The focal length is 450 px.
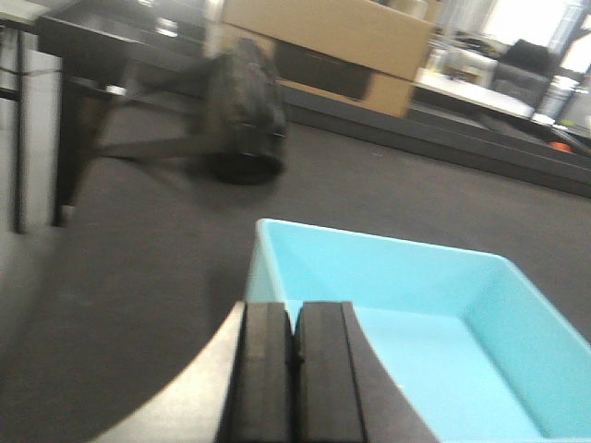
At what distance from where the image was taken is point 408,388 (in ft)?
1.43

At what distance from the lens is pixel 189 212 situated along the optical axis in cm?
60.9

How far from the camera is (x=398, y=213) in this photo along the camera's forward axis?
2.518 feet

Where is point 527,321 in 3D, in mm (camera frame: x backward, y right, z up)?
(-484, 256, -126)

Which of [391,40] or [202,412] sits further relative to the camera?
[391,40]

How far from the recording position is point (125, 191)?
61.1 cm

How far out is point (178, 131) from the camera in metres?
0.81

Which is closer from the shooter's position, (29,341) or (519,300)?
(29,341)

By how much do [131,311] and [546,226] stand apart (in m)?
0.80

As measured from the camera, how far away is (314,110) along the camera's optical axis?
40.56 inches

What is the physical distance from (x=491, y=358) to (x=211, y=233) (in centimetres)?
35.3

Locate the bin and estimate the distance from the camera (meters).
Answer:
(443, 315), 0.549 meters

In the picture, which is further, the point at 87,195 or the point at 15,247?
the point at 15,247

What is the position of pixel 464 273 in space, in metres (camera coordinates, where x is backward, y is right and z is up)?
(-0.526, 0.207, -0.083)

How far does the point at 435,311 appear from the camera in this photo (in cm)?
54.5

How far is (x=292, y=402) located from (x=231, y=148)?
0.64 m

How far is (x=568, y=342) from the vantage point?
440mm

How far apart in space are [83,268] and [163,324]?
4.24 inches
